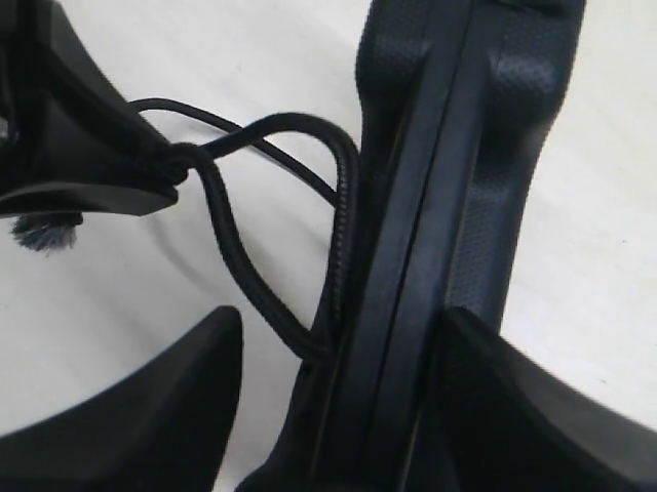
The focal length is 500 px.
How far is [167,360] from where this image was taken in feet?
0.289

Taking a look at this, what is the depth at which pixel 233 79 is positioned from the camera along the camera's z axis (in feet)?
1.152

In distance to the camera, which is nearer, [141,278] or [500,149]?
[500,149]

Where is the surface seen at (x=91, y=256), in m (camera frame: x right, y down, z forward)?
(-0.153, 0.021, 0.331)

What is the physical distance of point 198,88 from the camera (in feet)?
1.148

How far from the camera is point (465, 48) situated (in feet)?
0.403

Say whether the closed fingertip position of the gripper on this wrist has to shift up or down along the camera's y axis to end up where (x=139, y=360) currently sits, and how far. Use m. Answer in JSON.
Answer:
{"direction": "down", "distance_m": 0.052}

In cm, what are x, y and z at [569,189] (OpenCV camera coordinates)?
(16.2, -2.4, 34.1)

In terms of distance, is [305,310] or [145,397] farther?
[305,310]

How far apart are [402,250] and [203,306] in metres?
0.239

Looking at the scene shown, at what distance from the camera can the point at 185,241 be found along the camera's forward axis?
1.093 feet

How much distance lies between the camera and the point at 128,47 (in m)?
0.355

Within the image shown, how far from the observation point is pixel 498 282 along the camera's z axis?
5.62 inches

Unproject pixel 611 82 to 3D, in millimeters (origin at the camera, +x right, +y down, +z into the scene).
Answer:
(196, -98, 353)

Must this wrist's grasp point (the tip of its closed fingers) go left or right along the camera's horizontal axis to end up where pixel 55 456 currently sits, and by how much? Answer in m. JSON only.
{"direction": "left", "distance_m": 0.031}

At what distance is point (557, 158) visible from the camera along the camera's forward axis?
34.4cm

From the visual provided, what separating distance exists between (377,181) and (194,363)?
8.0 centimetres

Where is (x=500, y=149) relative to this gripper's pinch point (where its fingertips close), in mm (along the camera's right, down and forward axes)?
(45, -54, 18)

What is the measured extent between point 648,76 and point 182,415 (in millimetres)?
393

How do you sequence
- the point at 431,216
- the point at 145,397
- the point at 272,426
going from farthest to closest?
the point at 272,426 → the point at 431,216 → the point at 145,397

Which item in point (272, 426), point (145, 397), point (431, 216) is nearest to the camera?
point (145, 397)

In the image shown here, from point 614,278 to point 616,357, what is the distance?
0.050 meters

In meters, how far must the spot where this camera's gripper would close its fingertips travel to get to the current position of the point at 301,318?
0.208

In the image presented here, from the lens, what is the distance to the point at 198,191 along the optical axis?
338mm

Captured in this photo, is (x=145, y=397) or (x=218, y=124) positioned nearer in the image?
(x=145, y=397)

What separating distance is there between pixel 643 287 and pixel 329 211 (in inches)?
8.24

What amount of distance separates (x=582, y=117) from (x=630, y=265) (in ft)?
0.342
